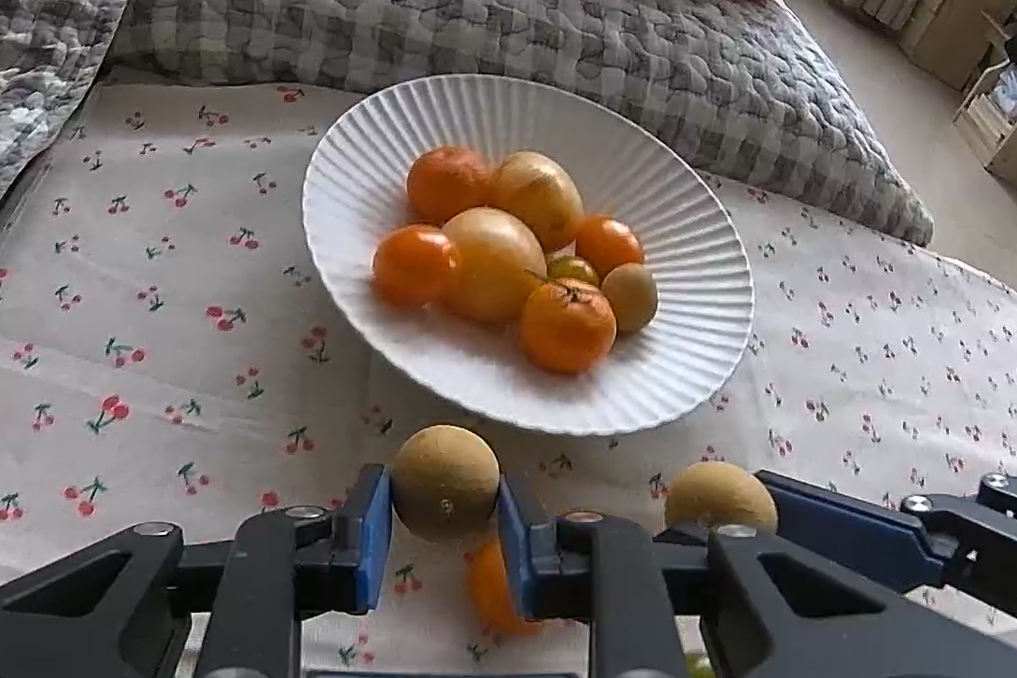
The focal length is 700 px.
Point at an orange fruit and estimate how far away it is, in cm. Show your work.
Location: (569, 328)
Endpoints: (519, 327), (615, 327)
Apparent span = 615 − 519 = 96 px
True span ≈ 3.8 cm
Depth = focal length × true span / apparent span = 700 × 3.8 / 96 = 27.7 cm
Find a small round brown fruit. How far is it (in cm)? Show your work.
Location: (444, 471)
Endpoints: (428, 541), (455, 427)
Apparent span = √((455 − 428)² + (541 − 427)²) = 117 px
True span ≈ 2.5 cm
Depth = focal length × true span / apparent span = 700 × 2.5 / 117 = 15.0 cm
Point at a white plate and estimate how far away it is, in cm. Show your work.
Location: (657, 374)
Endpoints: (316, 148), (738, 360)
Apparent span = √((738 − 316)² + (360 − 148)²) = 472 px
True span ≈ 20.5 cm
Depth = focal length × true span / apparent span = 700 × 20.5 / 472 = 30.4 cm
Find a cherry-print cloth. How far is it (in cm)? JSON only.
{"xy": [144, 353], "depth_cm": 26.7}
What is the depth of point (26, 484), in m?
0.222
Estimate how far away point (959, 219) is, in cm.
128.6
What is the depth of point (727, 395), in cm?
31.8
